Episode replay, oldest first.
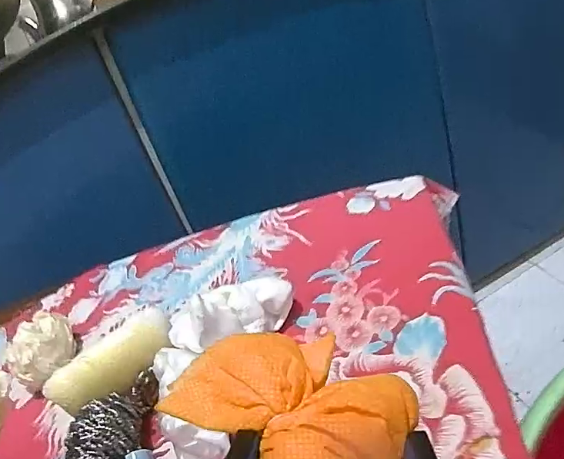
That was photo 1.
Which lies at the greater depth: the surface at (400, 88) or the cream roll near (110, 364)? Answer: The more distant is the surface at (400, 88).
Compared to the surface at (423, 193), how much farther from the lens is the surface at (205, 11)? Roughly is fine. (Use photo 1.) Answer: By about 21 centimeters.
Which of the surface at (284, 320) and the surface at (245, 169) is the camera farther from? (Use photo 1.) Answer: The more distant is the surface at (245, 169).
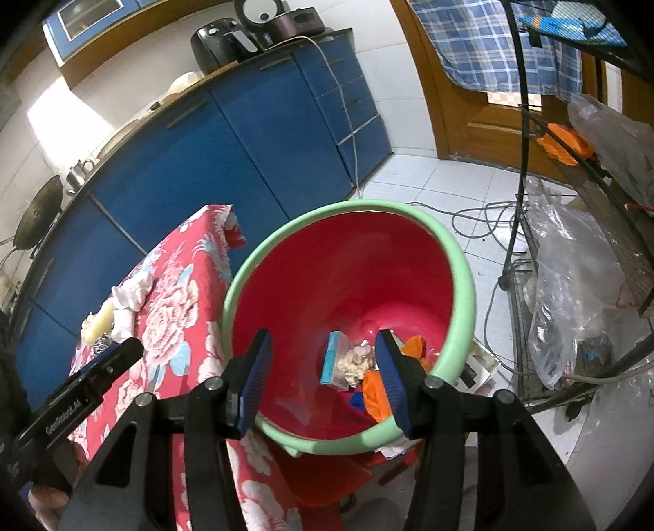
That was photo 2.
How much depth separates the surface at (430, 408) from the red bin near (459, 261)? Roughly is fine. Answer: Looks like 9 centimeters.
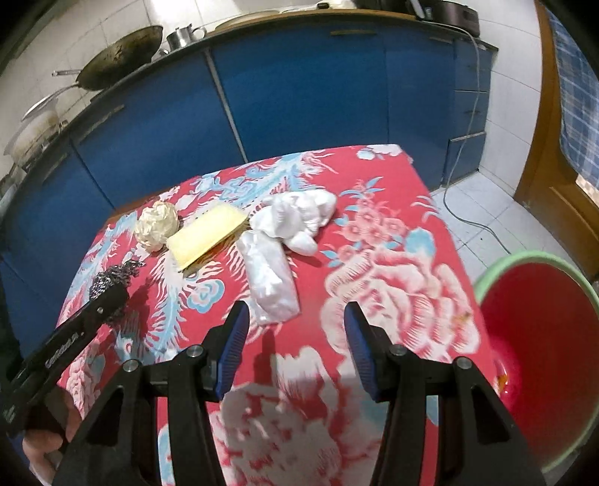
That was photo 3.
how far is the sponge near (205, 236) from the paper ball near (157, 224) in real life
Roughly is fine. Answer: The distance is about 7 centimeters.
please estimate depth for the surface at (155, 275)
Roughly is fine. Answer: Looks like 22 centimeters.
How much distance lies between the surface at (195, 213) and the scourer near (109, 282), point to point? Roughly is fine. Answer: Best guess: 15 centimeters.
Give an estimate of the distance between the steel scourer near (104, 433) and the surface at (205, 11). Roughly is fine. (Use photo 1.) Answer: Roughly 53 centimeters in a straight line.
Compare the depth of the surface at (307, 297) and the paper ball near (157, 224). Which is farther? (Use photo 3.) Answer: Probably the paper ball near (157, 224).
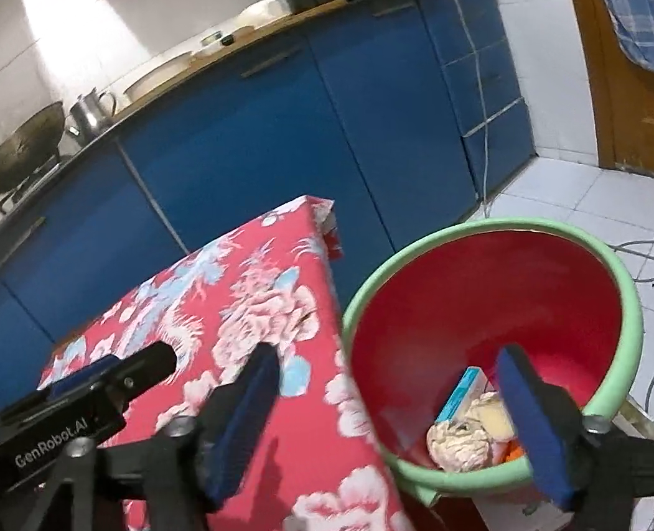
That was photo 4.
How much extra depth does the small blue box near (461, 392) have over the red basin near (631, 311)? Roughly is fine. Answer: The small blue box near (461, 392) is farther by 24 centimeters.
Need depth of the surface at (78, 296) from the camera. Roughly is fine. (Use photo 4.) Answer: Estimated at 69 centimeters.
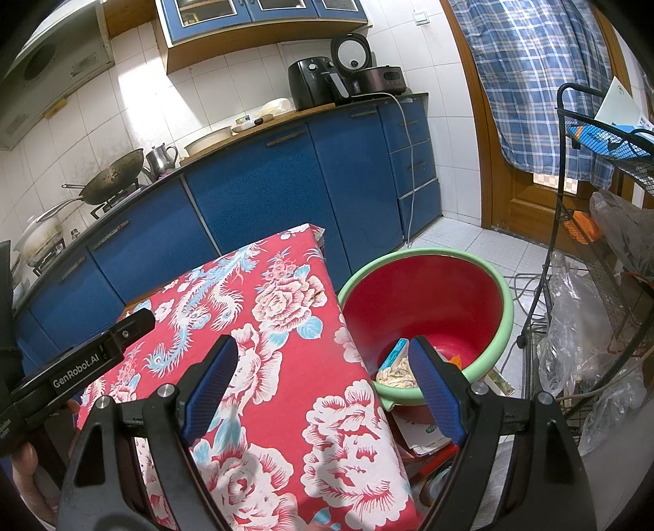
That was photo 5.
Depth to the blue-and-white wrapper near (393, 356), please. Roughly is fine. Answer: Somewhere near 46 centimeters.
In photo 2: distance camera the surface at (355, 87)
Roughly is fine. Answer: I'd estimate 96 centimeters.
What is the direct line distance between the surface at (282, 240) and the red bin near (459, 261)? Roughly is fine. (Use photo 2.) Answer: That's roughly 20 centimeters.
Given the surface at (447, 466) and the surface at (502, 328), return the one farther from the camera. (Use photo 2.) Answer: The surface at (502, 328) is further.
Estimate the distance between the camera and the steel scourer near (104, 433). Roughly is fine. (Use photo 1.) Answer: About 22 centimeters from the camera.
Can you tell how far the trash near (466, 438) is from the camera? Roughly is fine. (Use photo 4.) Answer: Roughly 34 centimeters from the viewpoint.
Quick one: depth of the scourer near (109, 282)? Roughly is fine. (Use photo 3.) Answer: I'd estimate 15 centimeters.
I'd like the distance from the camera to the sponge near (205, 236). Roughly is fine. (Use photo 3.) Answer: The camera is 22 centimeters from the sponge near (205, 236).
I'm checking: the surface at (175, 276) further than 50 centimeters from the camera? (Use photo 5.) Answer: Yes.
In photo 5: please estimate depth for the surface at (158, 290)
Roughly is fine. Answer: Its depth is about 54 centimeters.
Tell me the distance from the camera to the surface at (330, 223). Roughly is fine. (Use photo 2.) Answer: Depth: 29 centimeters.
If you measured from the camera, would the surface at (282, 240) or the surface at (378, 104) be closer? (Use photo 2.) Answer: The nearer one is the surface at (282, 240).
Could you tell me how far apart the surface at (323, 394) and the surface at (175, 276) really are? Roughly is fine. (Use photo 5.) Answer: Around 70 centimeters.
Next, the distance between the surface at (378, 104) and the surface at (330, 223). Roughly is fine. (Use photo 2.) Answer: Estimated: 118 centimeters.
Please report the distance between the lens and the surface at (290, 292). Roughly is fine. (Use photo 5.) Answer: It's roughly 37 centimeters from the lens.
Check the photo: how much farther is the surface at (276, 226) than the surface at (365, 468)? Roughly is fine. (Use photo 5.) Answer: 72 centimeters.
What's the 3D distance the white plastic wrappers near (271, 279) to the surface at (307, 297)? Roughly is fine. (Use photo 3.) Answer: I get 4 centimeters.
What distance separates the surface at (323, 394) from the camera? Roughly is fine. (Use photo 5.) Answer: 22 centimeters from the camera.
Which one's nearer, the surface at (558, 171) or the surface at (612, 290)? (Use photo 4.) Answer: The surface at (612, 290), by the look of it.
